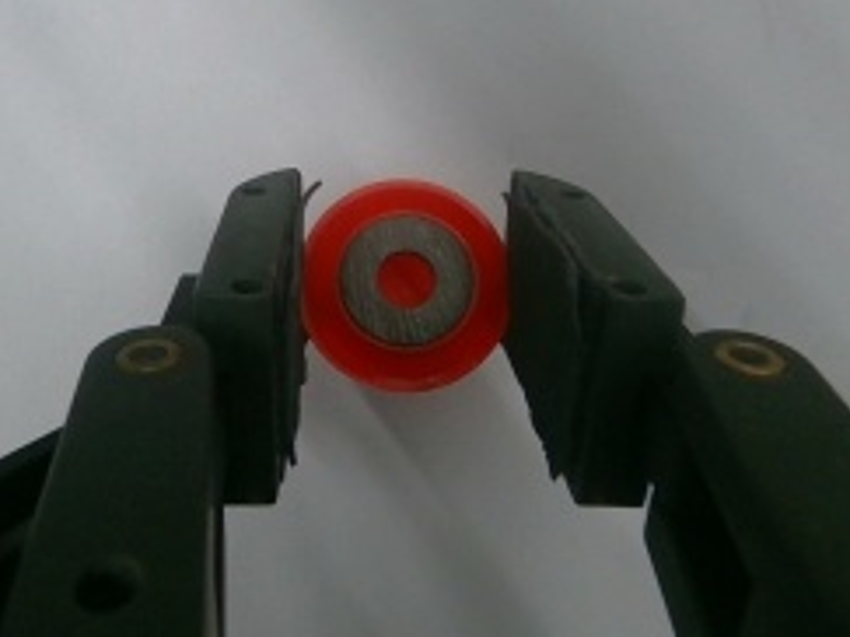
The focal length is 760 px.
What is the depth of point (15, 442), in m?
0.127
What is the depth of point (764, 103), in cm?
12.9
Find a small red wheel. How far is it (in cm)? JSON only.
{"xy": [404, 253], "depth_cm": 9.3}
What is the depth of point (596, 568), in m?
0.118
